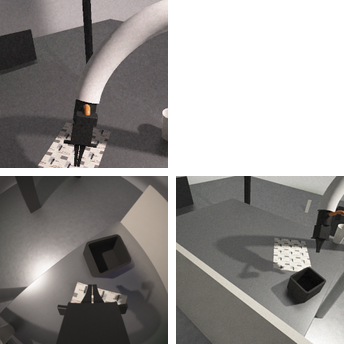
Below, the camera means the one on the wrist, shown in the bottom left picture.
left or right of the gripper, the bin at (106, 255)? Right.
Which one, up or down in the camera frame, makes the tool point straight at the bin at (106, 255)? Up.
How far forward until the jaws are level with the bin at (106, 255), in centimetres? 18.4 cm.
